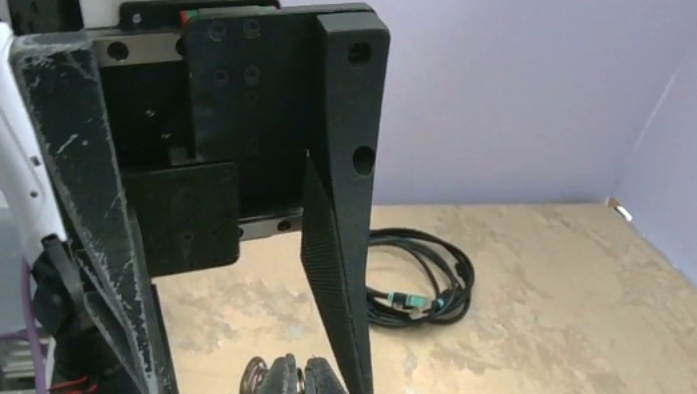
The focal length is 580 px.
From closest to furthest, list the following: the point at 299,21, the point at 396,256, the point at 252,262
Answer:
the point at 299,21 < the point at 252,262 < the point at 396,256

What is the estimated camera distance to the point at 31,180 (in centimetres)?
42.6

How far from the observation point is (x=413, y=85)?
2.537 feet

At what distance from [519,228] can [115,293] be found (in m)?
0.756

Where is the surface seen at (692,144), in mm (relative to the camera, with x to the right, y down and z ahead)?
(481, -72, 848)

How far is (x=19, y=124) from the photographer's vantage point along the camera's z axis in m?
0.432

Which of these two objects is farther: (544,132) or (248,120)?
(544,132)

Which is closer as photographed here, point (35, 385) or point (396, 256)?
point (35, 385)

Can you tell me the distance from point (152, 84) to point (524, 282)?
651 millimetres

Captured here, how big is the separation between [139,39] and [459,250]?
2.028 feet

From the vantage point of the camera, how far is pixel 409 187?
0.862m

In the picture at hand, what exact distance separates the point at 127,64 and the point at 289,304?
0.493 m

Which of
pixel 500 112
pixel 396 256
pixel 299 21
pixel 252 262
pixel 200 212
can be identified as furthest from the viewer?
pixel 500 112

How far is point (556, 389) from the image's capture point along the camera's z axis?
59.4 centimetres

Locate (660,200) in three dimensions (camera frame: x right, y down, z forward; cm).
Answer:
(46.5, 0.7, 89.5)

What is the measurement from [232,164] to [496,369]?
495 mm

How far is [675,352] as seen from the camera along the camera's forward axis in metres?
0.677

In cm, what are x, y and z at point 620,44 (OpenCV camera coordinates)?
(36.8, -20.5, 82.9)

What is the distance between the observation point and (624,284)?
0.775 metres

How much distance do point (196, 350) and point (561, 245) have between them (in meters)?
0.530

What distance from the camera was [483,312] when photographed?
0.675 metres

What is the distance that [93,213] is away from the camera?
15.6 cm
